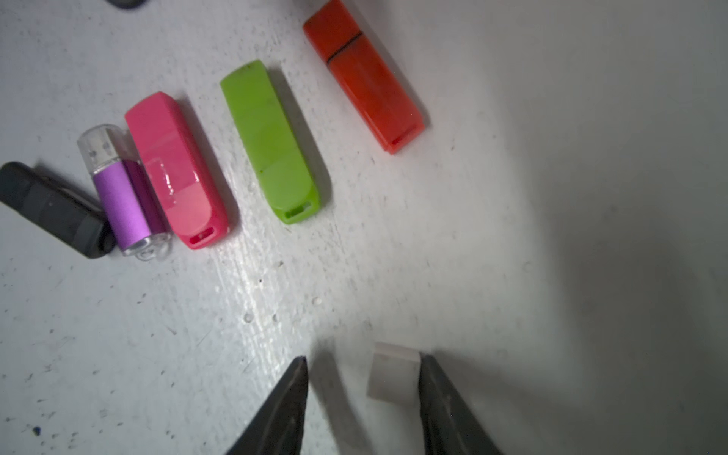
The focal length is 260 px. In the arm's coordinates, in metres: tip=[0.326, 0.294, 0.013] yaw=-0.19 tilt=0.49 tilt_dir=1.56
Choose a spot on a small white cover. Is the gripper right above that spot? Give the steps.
Small white cover: pixel (394, 374)
Going straight down, the gripper lands at: (363, 366)
Offset right in the image: about 0.011 m
Offset up in the image: about -0.001 m
Image right, in the arm's axes = (cos(yaw), sin(yaw)) = (cos(-0.19), sin(-0.19)) = (0.982, -0.189)
Image up, in the arm's axes = (-sin(yaw), cos(yaw)) = (0.189, 0.982)
Move = offset right * image right + offset up * image up = 0.011 * (0.982, -0.189) + (-0.001) * (0.189, 0.982) = (0.011, -0.003) m
Target = tip + move = (0.326, 0.294) + (0.011, -0.003) = (0.337, 0.291) m
Length of the move = sqrt(0.011^2 + (-0.003)^2) = 0.011 m
Lined up (within 0.02 m)? 0.011 < 0.02, so yes
